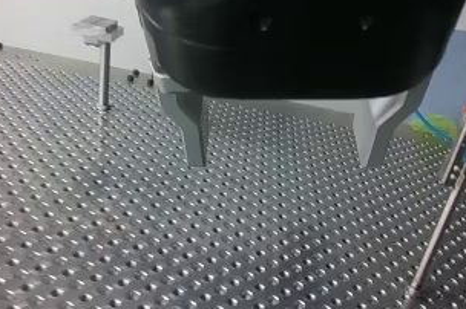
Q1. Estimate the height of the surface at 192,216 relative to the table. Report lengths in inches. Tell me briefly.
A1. Measured up from the table, the surface at 192,216 is at 0.0 inches.

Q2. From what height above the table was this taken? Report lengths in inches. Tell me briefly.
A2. The camera is 10.0 inches above the table.

